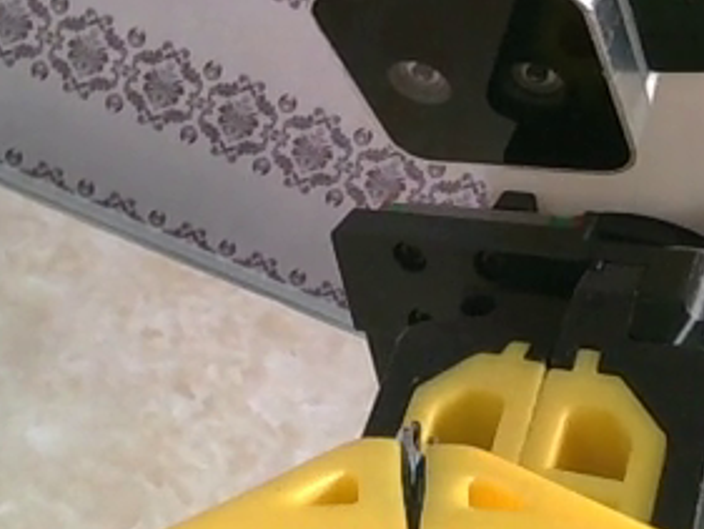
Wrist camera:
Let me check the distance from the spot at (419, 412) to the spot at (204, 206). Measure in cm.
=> ~63.7 cm
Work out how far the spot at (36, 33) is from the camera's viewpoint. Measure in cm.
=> ~71.8 cm
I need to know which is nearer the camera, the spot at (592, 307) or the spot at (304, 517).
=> The spot at (304, 517)
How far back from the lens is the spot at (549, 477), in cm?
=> ~13.8 cm
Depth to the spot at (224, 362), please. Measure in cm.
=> ~62.9 cm
